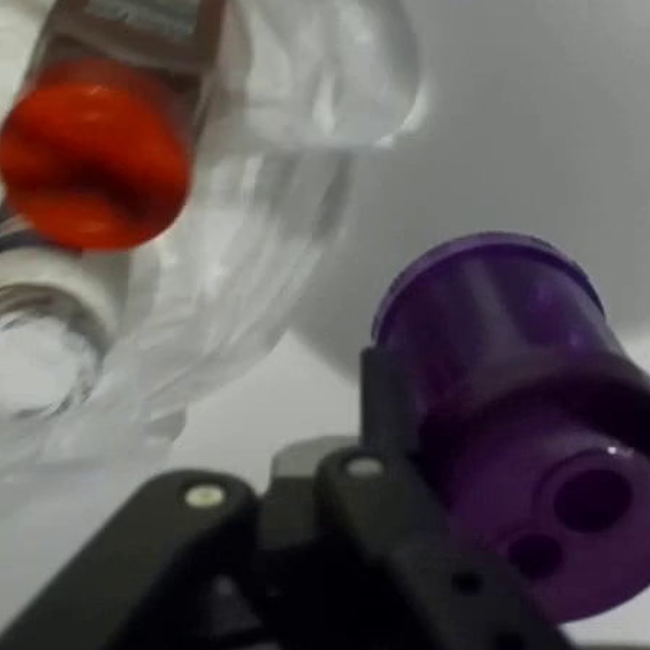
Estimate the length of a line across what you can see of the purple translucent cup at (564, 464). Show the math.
True size ≈ 6.7 cm
Endpoints: (421, 258), (649, 586)
Apparent size = √((649 - 421)² + (586 - 258)²) = 399 px
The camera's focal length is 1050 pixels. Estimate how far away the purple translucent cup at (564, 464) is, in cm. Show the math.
Depth = focal length × true size / apparent size = 1050 × 6.7 / 399 = 17.6 cm
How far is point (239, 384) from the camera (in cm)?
42.2
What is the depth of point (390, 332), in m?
0.19
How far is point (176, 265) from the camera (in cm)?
35.8
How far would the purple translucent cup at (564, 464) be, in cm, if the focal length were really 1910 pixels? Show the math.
Depth = focal length × true size / apparent size = 1910 × 6.7 / 399 = 32.1 cm
